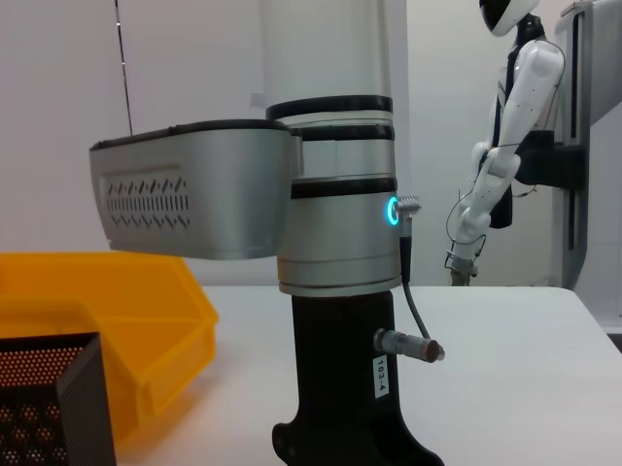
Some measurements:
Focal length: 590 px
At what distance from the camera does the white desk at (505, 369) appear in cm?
53.3
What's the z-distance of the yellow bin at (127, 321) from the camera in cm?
53.8
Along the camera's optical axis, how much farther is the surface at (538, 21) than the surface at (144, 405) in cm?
151.4
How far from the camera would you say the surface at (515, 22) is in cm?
196.9
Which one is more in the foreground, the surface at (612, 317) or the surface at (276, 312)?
surface at (276, 312)
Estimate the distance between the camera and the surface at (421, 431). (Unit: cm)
43.6
